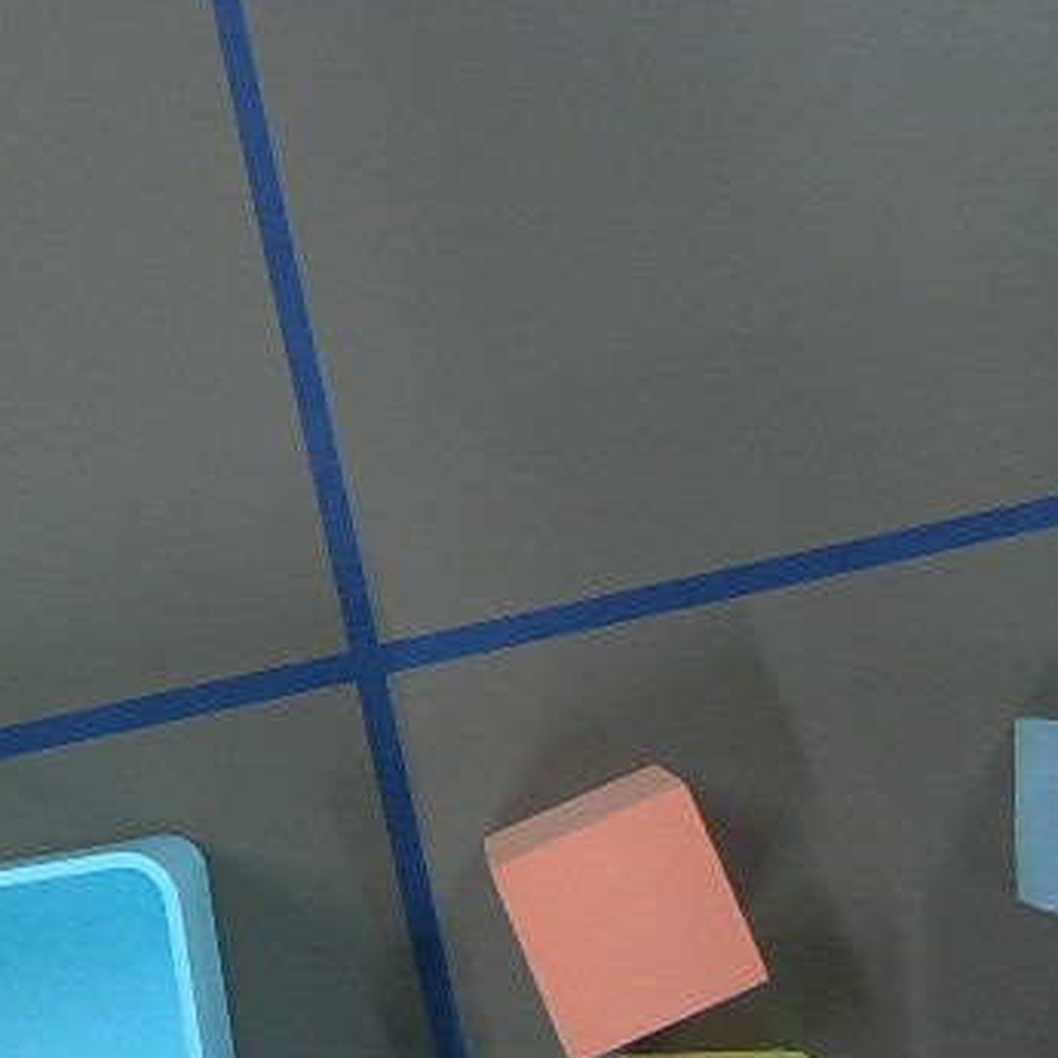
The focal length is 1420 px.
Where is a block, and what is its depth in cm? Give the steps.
Position in the image: (611, 881)
Edge pixels: (525, 953), (723, 868)
Size in the image = √((723 - 525)² + (953 - 868)²) = 215 px
Actual size ≈ 6.2 cm
Distance = focal length · actual size / size in the image = 1420 · 6.2 / 215 = 40.9 cm
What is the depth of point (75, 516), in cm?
48.0
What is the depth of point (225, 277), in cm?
48.7
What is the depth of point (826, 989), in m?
0.464
